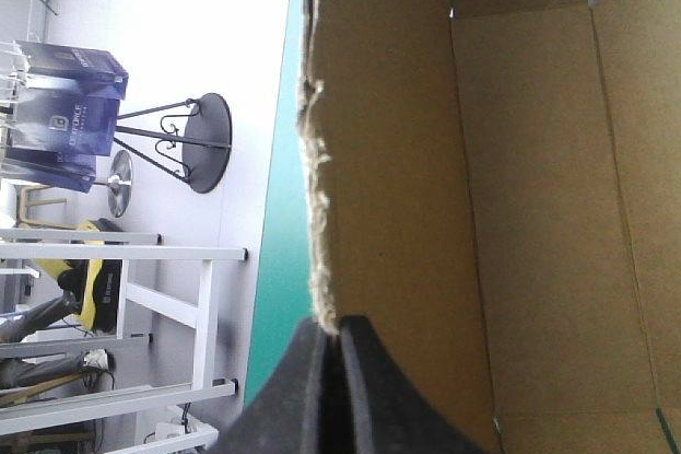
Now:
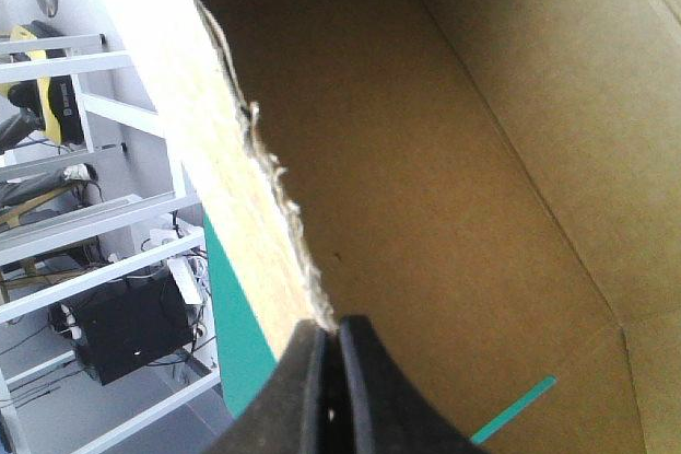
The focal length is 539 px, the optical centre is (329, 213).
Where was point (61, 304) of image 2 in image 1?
out of view
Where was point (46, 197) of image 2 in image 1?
[59, 381]
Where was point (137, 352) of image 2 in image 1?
out of view
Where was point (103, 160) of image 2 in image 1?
[127, 348]
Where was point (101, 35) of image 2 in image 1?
[158, 235]
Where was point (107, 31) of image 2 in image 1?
[165, 231]
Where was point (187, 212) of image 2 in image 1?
[198, 408]
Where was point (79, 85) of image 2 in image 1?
[126, 272]
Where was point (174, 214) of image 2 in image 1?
[185, 409]
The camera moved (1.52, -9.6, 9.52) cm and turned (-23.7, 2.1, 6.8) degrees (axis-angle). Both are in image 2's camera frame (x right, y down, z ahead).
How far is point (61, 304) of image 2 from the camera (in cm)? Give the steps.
Match in image 1: out of view, so can't triangulate
Estimated depth ≈ 202.8 cm
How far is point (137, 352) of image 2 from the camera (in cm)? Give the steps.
Match in image 1: out of view, so can't triangulate
Estimated depth ≈ 216.6 cm
